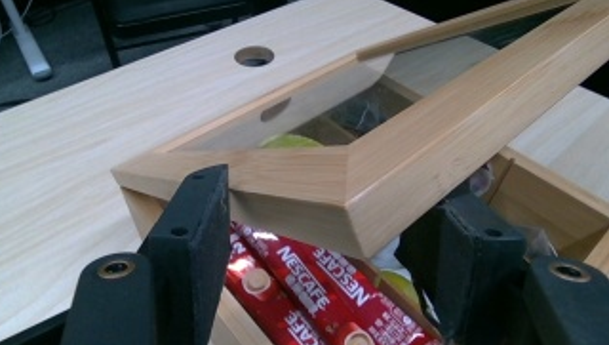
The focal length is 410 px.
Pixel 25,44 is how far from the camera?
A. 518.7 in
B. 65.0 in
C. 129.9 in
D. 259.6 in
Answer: B
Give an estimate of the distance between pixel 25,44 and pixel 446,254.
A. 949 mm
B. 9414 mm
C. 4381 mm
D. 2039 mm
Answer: D
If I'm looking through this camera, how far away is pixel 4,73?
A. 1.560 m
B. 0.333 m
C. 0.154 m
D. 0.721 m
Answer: A
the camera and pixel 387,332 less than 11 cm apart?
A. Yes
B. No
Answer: B
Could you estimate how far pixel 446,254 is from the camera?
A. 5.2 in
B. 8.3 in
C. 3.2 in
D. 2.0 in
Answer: C
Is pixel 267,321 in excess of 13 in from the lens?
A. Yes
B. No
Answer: B
